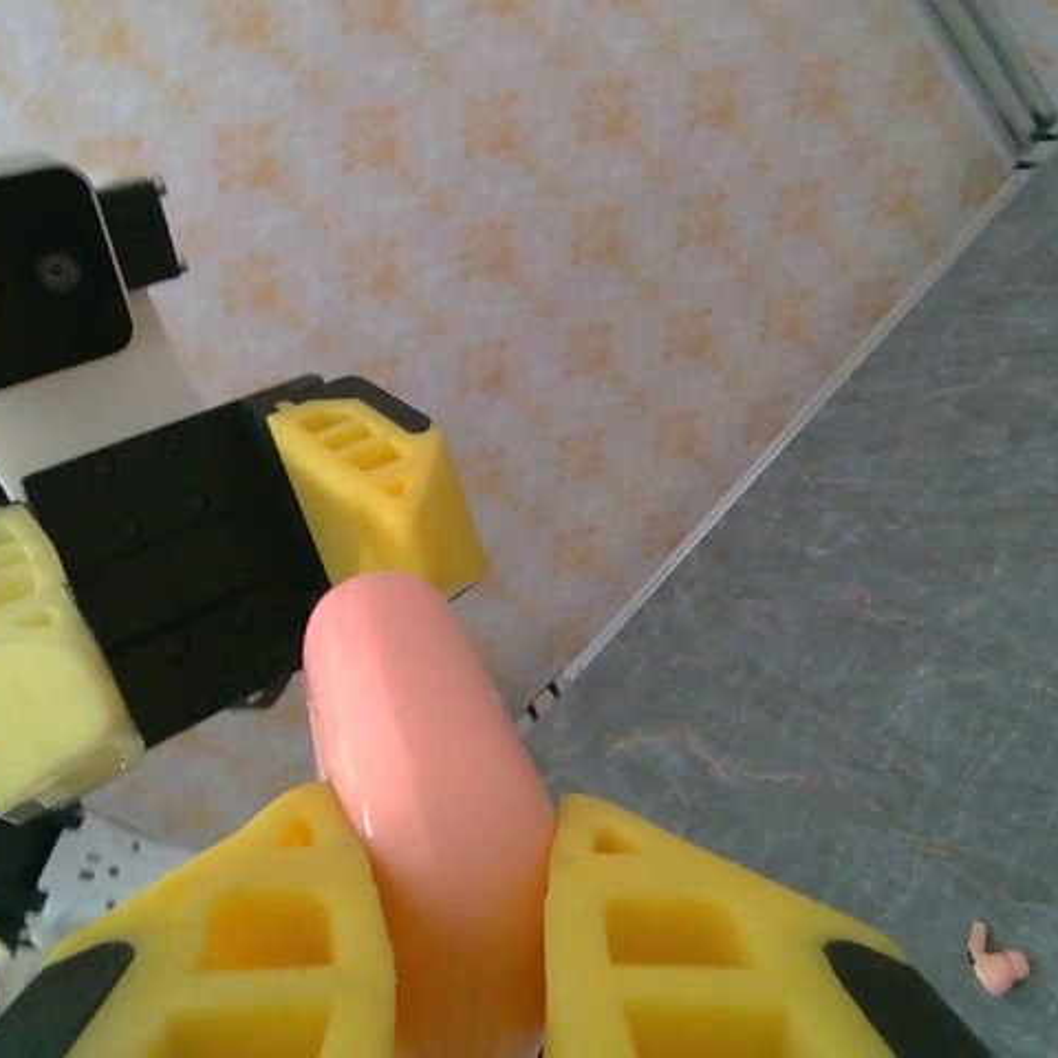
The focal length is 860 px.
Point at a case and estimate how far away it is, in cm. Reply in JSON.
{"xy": [433, 761], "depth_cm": 8.3}
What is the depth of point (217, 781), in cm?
80.4
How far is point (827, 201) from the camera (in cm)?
75.2
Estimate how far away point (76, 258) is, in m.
0.180
